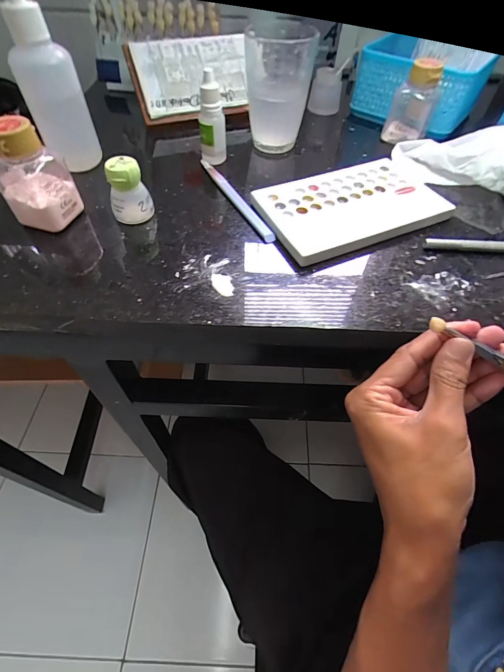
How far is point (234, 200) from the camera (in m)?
0.30
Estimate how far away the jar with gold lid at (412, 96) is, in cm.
35.2
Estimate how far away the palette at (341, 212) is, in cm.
28.9
